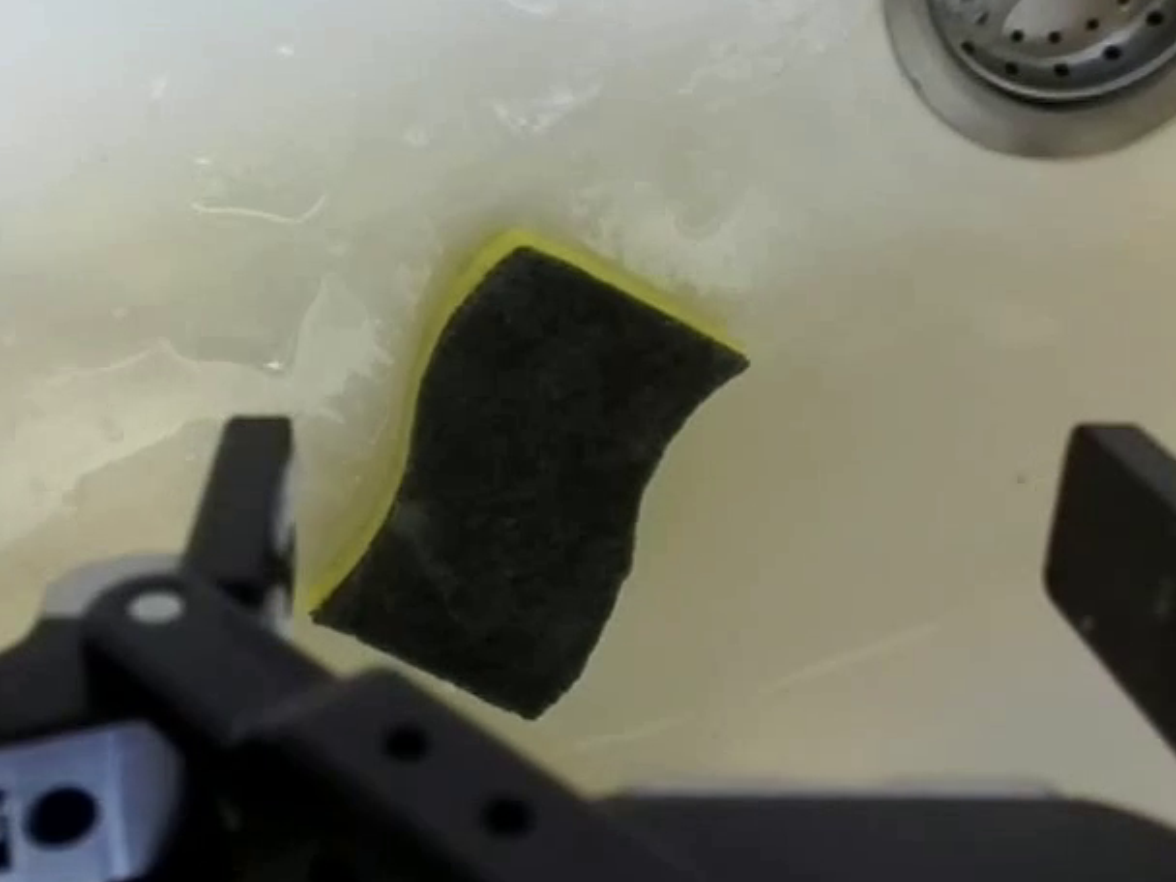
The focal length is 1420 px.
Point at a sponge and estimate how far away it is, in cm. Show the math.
Location: (571, 372)
Edge pixels: (408, 418), (634, 524)
Apparent size = √((634 - 408)² + (524 - 418)²) = 250 px
Real size ≈ 6.8 cm
Depth = focal length · real size / apparent size = 1420 · 6.8 / 250 = 38.6 cm
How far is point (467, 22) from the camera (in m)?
0.349
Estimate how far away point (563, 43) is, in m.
0.353
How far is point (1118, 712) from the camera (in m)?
0.408
